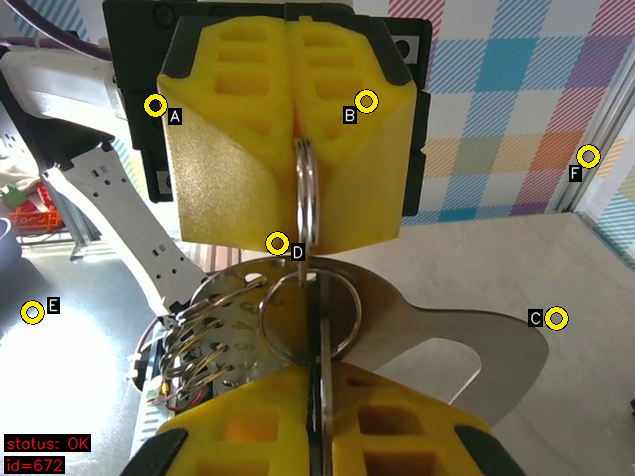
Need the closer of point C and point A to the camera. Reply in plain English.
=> Point A is nearer the lens.
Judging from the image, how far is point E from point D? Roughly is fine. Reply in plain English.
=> 73 cm or so.
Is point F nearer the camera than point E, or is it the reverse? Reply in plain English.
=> Point E is nearer the lens.
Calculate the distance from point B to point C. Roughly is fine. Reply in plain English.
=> Roughly 69 cm.
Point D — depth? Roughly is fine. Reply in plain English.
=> 6 cm.
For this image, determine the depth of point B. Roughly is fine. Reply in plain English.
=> About 7 cm from the camera.
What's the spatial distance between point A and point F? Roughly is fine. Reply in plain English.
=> Roughly 92 cm.
